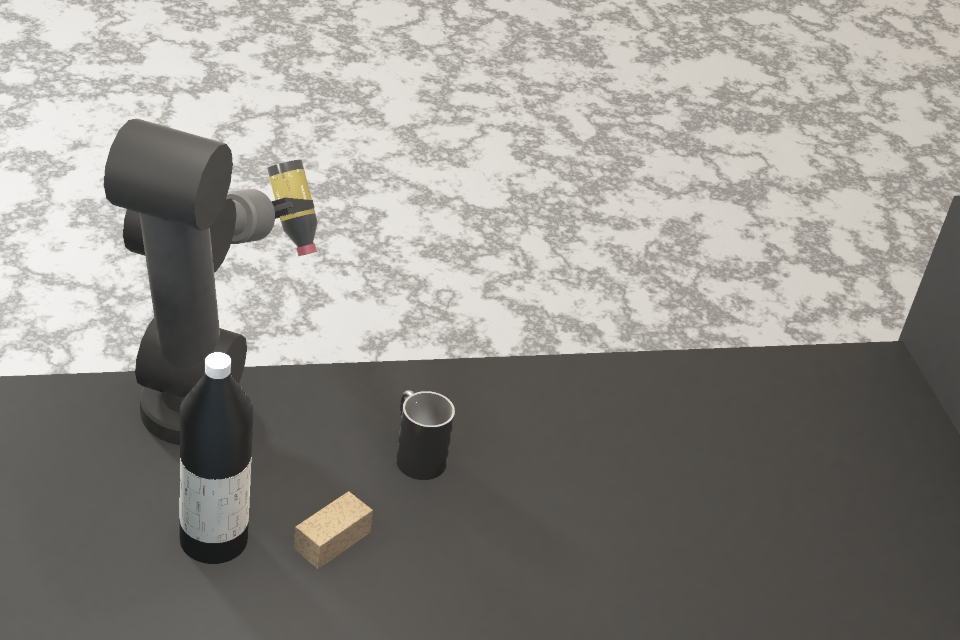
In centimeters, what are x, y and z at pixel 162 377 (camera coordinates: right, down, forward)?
(-43.0, 7.8, 211.7)

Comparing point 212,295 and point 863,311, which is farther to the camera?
point 863,311

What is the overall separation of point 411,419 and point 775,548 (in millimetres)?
534

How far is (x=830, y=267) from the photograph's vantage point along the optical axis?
13.648ft

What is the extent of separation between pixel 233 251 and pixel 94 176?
47.0 cm

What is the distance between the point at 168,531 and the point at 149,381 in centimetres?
21.6

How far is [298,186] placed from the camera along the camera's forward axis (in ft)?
7.899

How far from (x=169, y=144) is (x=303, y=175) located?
1.931ft

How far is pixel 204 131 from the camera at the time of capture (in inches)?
168.75

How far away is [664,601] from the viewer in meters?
2.059

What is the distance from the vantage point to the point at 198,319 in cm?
203.7

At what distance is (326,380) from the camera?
2.309 meters

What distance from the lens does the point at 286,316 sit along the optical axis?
372.7 cm

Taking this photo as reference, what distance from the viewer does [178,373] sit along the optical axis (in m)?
2.108

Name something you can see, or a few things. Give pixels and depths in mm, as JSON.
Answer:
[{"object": "mug", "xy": [424, 434], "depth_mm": 2120}]

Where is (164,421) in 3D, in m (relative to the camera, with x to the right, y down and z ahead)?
(-0.435, 0.140, 2.151)

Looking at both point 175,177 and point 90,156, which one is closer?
point 175,177

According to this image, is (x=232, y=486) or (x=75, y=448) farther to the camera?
(x=75, y=448)
